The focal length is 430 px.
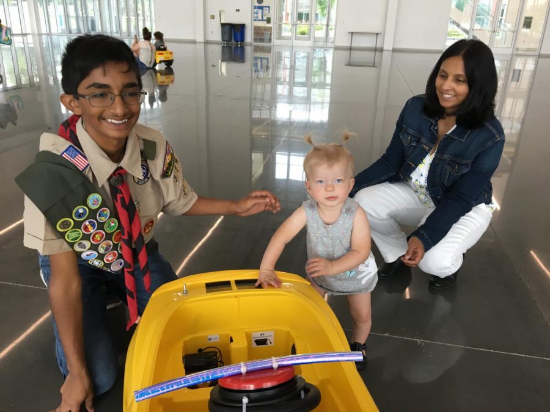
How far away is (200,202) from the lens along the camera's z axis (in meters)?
1.71

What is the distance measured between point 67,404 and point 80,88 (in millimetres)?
934

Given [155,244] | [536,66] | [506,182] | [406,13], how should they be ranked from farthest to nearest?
[406,13] → [536,66] → [506,182] → [155,244]

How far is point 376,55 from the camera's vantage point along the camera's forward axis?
14125 millimetres

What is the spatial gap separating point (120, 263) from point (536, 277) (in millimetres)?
1980

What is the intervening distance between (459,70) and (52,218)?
1603 mm

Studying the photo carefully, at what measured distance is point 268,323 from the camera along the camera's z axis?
4.25ft

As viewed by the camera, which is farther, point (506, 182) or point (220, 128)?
point (220, 128)

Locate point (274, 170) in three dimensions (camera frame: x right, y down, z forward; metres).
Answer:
(0.00, -0.29, 3.47)

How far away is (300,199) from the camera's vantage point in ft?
9.66

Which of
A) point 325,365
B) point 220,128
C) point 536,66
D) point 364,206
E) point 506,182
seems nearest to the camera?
point 325,365

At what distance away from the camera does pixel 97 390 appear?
54.0 inches

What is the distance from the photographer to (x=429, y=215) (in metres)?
1.87

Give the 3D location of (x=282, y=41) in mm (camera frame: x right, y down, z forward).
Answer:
(290, -6800, 17516)

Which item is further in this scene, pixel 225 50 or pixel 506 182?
pixel 225 50

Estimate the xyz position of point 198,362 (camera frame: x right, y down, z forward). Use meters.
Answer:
(-0.21, 0.43, 1.18)

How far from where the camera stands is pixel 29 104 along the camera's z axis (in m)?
5.57

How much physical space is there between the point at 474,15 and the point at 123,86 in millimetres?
17725

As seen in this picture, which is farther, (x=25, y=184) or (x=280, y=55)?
(x=280, y=55)

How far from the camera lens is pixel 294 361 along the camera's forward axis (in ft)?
2.84

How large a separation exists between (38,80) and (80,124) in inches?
284

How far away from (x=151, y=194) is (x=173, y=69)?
8914mm

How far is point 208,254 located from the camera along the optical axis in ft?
7.37
